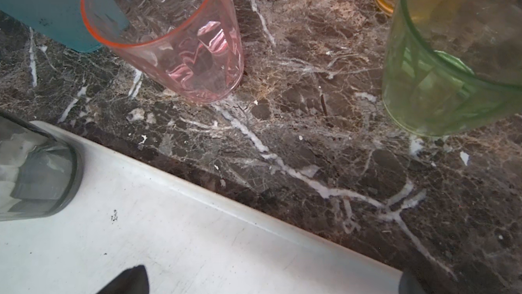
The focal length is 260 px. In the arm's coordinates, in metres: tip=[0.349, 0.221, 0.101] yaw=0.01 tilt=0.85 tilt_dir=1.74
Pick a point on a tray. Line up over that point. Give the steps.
Tray: at (224, 276)
Where the gripper would land: (292, 265)
Gap right in the picture ≈ -0.046 m
Gap up in the picture ≈ -0.007 m
Picture right, in the arm's axes = (cos(yaw), sin(yaw)) = (cos(0.01), sin(0.01)) = (1.000, 0.010)
Picture up, in the arm's axes = (-sin(yaw), cos(yaw)) = (-0.010, 1.000)
Move = gap right × picture right + gap up × picture up = -0.046 × (1.000, 0.010) + (-0.007) × (-0.010, 1.000) = (-0.046, -0.007) m
Target = tip + move = (0.349, 0.221) + (-0.046, -0.007) = (0.303, 0.214) m
Length of the move = √((-0.046)² + (-0.007)²) = 0.047 m
Lined up already (within 0.02 m)? 0.047 ≥ 0.02, so no
